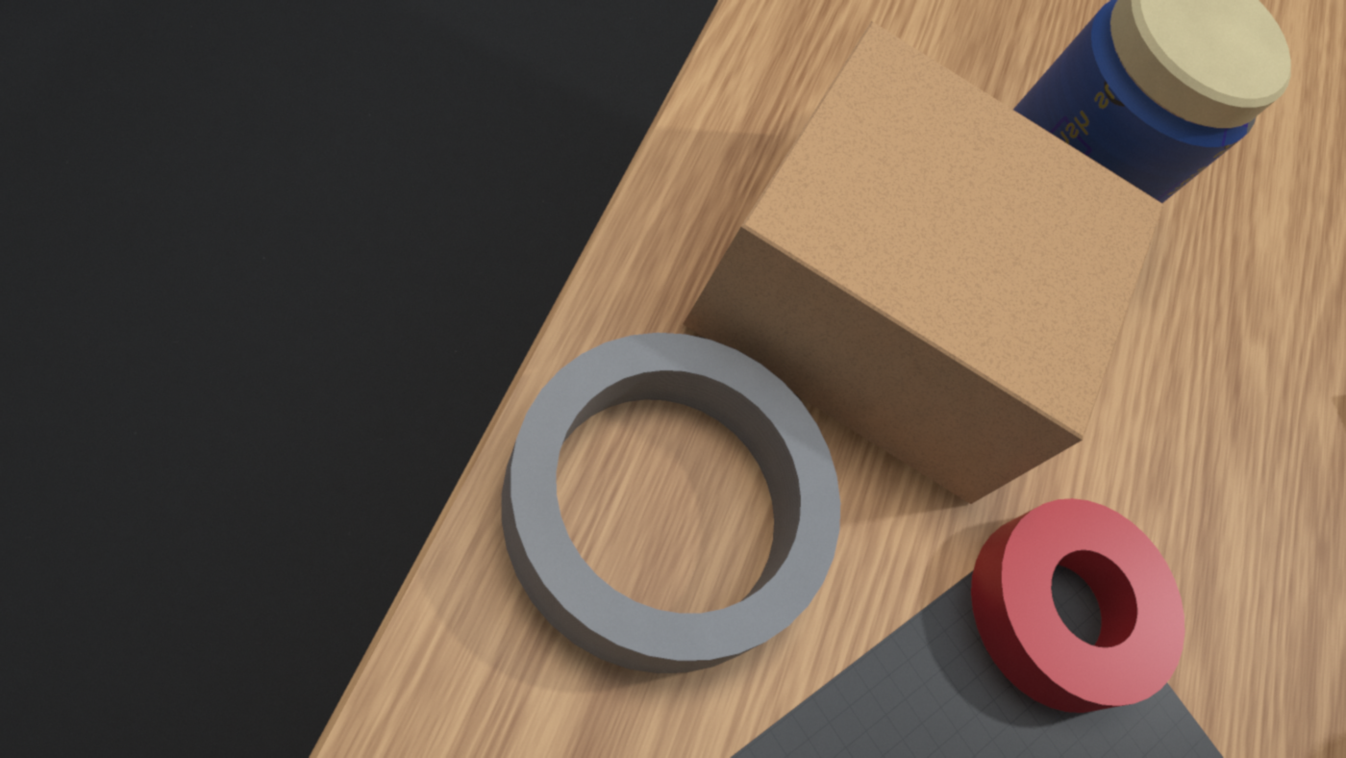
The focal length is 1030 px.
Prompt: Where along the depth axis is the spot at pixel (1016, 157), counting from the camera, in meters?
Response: 0.342 m

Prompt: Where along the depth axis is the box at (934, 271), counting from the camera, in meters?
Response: 0.312 m

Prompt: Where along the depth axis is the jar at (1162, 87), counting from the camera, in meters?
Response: 0.340 m

